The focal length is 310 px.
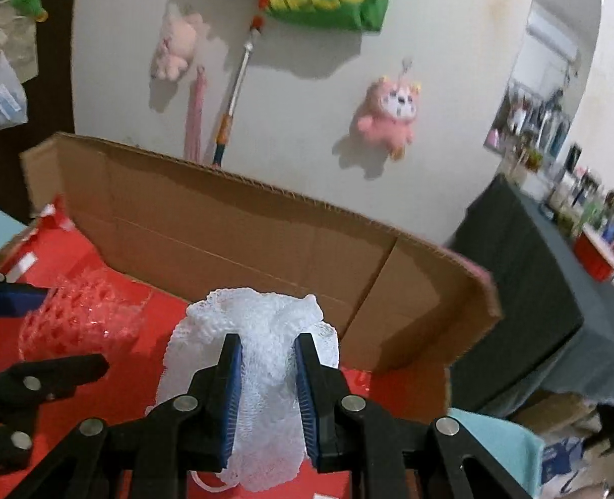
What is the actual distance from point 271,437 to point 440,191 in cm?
107.2

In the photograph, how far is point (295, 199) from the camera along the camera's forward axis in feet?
0.585

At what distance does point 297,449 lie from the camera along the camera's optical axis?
115 millimetres

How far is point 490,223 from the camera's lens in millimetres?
872

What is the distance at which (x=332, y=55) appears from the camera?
2.756 ft

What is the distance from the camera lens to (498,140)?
0.854 meters

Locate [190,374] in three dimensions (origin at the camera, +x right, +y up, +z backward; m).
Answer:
(-0.042, -0.046, -0.103)

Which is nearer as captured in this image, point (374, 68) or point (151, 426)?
point (151, 426)

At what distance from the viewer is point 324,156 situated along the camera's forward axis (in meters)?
1.052

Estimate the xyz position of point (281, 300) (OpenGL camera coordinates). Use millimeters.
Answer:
(-11, -23, -138)

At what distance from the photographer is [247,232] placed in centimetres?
20.1

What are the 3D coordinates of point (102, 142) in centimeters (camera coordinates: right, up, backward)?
(-14.7, 8.2, -18.2)

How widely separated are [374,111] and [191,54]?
639mm

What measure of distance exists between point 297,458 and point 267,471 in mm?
15

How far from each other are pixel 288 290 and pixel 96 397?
6.61 inches

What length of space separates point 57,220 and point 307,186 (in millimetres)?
966

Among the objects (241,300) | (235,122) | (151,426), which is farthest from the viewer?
(235,122)

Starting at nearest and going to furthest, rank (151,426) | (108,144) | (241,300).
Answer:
1. (151,426)
2. (241,300)
3. (108,144)

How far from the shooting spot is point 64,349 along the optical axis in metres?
0.112

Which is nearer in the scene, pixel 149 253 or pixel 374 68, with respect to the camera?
pixel 149 253

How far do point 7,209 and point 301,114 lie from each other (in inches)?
52.08

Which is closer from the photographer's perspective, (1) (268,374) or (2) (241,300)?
(1) (268,374)

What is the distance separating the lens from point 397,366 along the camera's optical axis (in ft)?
0.795
